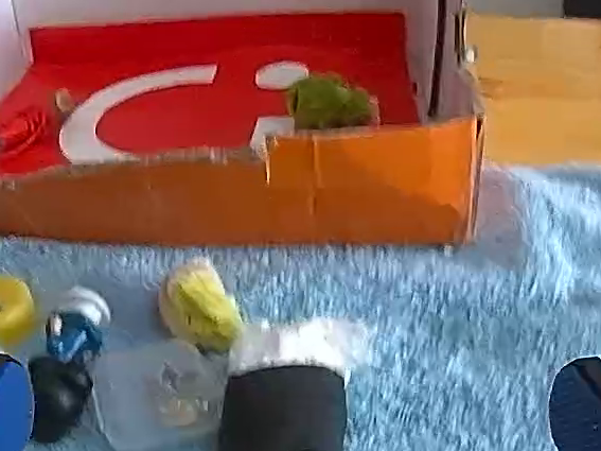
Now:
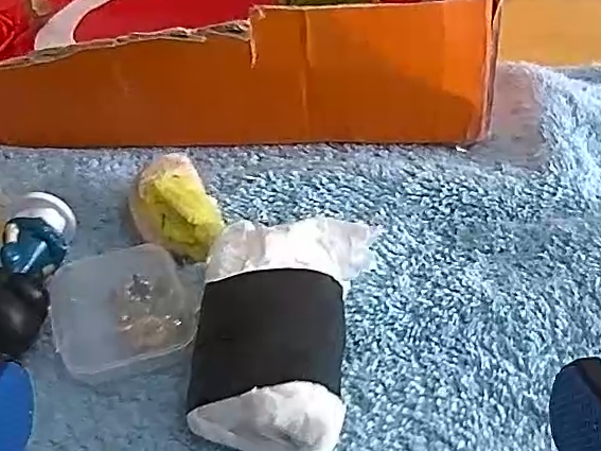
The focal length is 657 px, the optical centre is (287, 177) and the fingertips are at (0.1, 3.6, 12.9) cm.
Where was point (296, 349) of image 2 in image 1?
[305, 427]
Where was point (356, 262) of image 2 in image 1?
[355, 356]
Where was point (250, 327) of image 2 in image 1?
[266, 409]
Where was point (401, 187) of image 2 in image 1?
[394, 288]
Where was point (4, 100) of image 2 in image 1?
[40, 200]
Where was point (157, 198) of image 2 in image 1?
[184, 299]
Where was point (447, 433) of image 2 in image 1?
out of view
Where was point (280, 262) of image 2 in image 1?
[291, 357]
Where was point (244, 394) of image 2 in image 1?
out of view
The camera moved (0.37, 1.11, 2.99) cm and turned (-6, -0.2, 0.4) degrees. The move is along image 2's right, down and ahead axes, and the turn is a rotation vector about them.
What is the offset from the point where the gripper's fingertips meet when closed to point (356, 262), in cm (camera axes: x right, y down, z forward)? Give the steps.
Same point in image 1: (355, 356)
Lens distortion: too large to triangulate
Depth ≈ 15.8 cm
Right of the camera = (x − centre x) × depth ÷ focal length = (356 − 287) × 15.8 ÷ 657 = 1.7 cm
Down from the camera = (y − centre y) × depth ÷ focal length = (262 − 177) × 15.8 ÷ 657 = 2.0 cm
Offset = (right, down, depth) − fingertips = (1.7, 2.0, 15.8) − (0.1, 3.6, 12.9) = (1.6, -1.6, 2.9) cm
If I closed now, would that point be between the fingertips? no
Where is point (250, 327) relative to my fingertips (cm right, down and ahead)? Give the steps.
Same point in image 1: (266, 409)
Lens distortion: small
Corrected for the turn = (266, 409) rotated by (6, 0.2, -0.4) degrees = (270, 334)
Disparity in x = 270 − 250 = 20 px
Pixels from centre = 270 − 287 = -17 px
Depth = (focal length × move right − pixels from centre × move ahead) ÷ disparity = (657 × 0.37 − (-17) × 2.99) ÷ 20 = (243.09 − (-50.83)) ÷ 20 = 293.92 ÷ 20 = 14.7 cm
Right of the camera = (x − centre x) × depth ÷ focal length = (250 − 287) × 14.7 ÷ 657 = -0.8 cm
Down from the camera = (y − centre y) × depth ÷ focal length = (327 − 177) × 14.7 ÷ 657 = 3.4 cm
Offset = (right, down, depth) − fingertips = (-0.8, 3.4, 14.7) − (0.1, 3.6, 12.9) = (-0.9, -0.2, 1.8) cm
If I closed now, would that point be between the fingertips? no
